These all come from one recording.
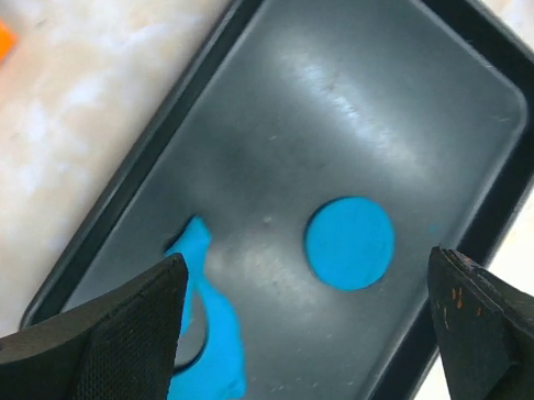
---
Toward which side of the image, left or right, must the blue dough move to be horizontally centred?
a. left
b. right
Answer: a
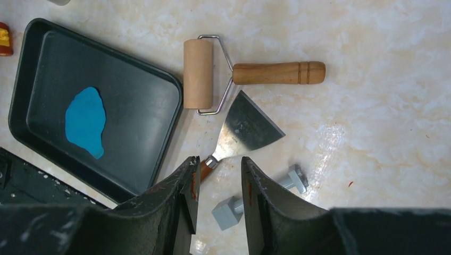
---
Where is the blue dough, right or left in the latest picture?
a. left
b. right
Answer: a
